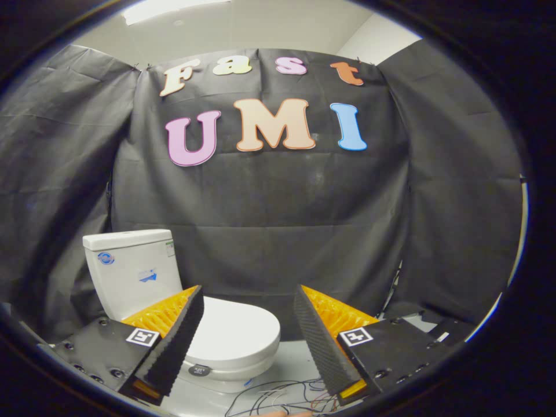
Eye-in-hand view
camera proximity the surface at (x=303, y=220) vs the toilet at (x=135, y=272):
The toilet at (x=135, y=272).
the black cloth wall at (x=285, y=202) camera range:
0.79 metres.
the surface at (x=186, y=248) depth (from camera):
0.76 metres.
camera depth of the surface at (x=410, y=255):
0.79 metres.
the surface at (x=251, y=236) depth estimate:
0.79 metres.
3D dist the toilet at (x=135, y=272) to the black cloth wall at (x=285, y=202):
0.66 metres.
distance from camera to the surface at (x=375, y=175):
0.82 metres.
